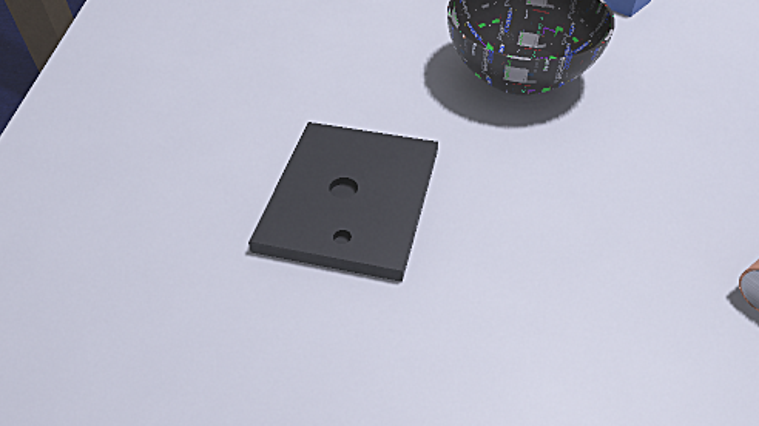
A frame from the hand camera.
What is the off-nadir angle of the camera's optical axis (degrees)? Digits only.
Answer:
42
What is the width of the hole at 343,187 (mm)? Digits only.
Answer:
20
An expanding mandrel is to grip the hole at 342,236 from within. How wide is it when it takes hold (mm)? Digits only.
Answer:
12
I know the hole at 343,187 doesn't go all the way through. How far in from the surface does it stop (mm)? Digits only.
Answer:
7
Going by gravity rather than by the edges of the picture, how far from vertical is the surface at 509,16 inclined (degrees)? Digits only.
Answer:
35
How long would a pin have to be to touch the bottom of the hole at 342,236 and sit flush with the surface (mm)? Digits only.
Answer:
6
